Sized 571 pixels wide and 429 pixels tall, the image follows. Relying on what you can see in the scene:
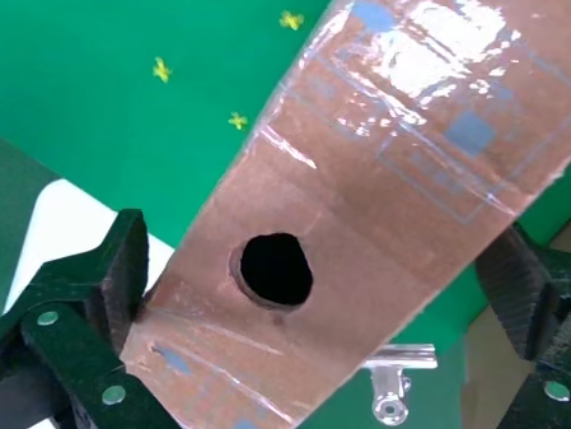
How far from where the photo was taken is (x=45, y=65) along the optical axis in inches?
15.42

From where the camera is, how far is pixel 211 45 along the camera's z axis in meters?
0.347

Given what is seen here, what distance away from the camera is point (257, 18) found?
1.083ft

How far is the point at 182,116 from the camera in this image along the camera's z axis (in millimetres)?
377

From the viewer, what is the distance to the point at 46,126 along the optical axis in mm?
418

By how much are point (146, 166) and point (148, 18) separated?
0.107 metres

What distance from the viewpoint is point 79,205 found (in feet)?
1.481

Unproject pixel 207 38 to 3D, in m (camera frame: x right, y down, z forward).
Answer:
(-0.049, -0.111, 0.345)

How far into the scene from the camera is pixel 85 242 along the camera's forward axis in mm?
469

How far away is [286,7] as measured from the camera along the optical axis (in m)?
0.322

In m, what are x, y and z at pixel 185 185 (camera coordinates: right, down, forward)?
(-0.073, -0.021, 0.403)

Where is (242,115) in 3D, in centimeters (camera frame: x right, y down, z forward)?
(-2.9, -6.5, 36.4)

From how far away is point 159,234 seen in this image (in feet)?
1.421
